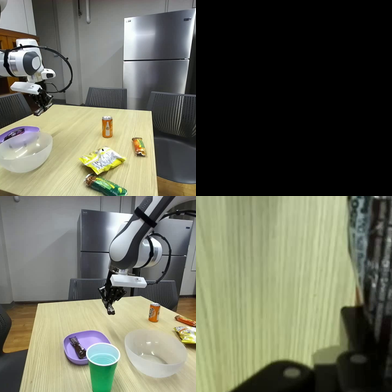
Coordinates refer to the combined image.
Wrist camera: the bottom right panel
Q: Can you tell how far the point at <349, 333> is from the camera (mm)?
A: The camera is 146 millimeters from the point at <349, 333>.
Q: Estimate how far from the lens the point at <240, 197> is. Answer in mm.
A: About 291 millimeters.
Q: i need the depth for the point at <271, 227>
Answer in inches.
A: Estimated at 12.0 inches.
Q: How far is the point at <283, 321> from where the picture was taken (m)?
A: The depth is 0.353 meters.
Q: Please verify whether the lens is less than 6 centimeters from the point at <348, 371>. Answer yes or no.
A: No
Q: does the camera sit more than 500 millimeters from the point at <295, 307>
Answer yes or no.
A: No
